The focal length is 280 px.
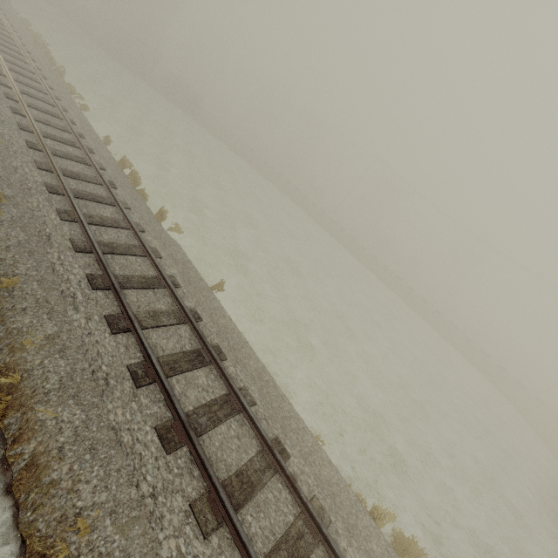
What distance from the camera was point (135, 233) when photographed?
944 centimetres

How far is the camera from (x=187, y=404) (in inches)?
235

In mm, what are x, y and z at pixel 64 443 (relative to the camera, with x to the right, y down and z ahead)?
(-3425, 2630, 4465)

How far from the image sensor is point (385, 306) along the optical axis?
86.7 feet

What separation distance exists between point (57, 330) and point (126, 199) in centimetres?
696

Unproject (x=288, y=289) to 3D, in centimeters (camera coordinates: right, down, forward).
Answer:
(55, 65, 1675)

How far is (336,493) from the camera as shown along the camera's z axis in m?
6.63

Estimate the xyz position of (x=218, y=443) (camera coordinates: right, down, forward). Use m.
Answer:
(-1.24, 3.37, 5.73)

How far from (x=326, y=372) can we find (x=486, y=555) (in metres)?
7.55

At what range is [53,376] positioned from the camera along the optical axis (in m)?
5.06

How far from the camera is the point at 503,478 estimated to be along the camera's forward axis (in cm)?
1371

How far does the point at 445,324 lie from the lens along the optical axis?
108 feet

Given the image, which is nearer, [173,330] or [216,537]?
[216,537]

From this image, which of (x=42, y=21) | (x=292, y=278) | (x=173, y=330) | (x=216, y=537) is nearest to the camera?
(x=216, y=537)

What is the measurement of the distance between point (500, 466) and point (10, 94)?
28950 millimetres

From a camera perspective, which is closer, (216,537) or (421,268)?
(216,537)

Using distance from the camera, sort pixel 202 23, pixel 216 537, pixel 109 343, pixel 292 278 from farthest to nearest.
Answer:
pixel 202 23 > pixel 292 278 > pixel 109 343 > pixel 216 537

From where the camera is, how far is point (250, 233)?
20.5 meters

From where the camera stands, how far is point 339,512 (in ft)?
20.6

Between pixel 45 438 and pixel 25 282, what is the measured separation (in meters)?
3.51

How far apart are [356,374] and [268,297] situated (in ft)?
18.8

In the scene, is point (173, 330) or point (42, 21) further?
point (42, 21)
